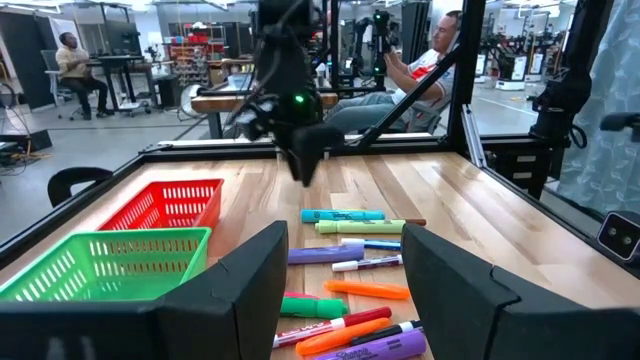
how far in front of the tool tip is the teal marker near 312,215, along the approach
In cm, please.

33.4 cm

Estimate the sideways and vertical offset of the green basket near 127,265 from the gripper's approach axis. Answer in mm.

227 mm left and 152 mm down

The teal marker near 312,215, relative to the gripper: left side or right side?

left

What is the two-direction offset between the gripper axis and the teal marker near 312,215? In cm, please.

2.5 cm left and 15.0 cm down

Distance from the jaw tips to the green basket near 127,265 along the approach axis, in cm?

20.7 cm

